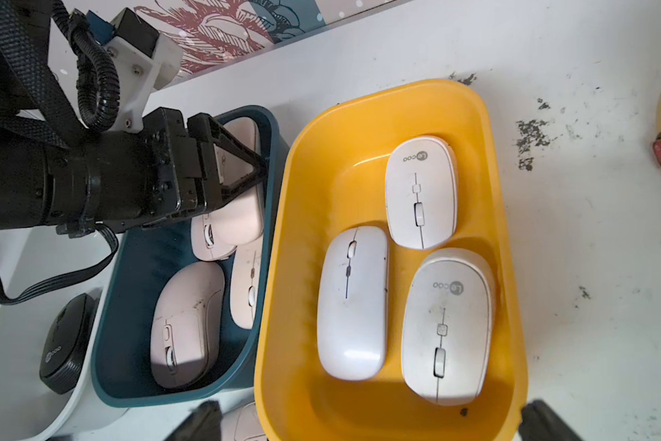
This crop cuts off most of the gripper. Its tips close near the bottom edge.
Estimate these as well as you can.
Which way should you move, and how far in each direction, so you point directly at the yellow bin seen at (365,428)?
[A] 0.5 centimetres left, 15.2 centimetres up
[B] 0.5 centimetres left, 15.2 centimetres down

B

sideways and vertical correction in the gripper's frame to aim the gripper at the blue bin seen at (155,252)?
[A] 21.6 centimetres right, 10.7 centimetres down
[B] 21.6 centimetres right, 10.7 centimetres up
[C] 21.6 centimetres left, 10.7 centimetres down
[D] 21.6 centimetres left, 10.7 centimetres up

C

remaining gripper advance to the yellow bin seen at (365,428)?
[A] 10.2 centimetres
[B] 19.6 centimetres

A

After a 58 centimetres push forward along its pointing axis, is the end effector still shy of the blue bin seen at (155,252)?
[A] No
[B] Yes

A

